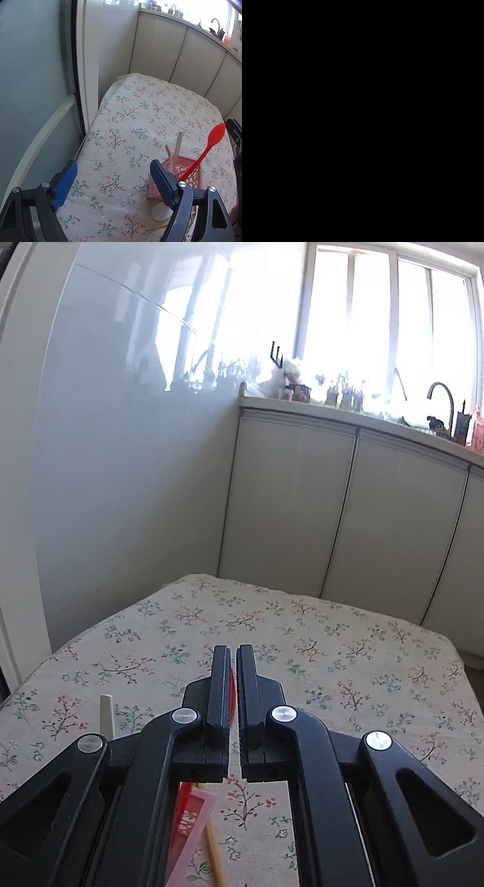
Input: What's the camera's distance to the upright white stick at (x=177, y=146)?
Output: about 17.0 centimetres
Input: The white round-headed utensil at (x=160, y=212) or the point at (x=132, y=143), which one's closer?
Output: the white round-headed utensil at (x=160, y=212)
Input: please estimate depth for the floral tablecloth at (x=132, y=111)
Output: about 37.7 centimetres
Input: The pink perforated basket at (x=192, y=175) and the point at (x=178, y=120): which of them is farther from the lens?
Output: the point at (x=178, y=120)
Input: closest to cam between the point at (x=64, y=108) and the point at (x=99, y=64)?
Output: the point at (x=64, y=108)
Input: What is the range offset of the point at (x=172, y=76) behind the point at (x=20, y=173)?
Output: about 85.0 centimetres
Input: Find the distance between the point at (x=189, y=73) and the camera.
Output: about 84.7 centimetres
